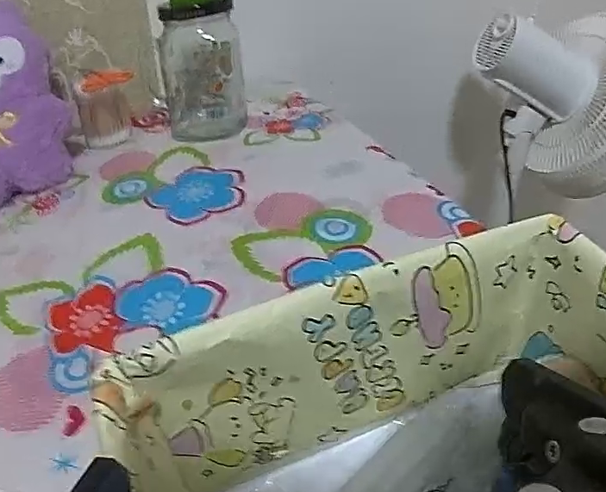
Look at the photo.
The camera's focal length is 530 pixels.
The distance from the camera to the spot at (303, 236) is 38 centimeters.
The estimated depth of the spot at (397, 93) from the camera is 77 centimeters.
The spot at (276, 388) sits 18 centimeters from the camera.
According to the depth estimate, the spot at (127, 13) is 55 centimeters from the camera.
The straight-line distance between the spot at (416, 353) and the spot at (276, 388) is 6 centimeters.
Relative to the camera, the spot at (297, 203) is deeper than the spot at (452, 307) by 21 centimeters.
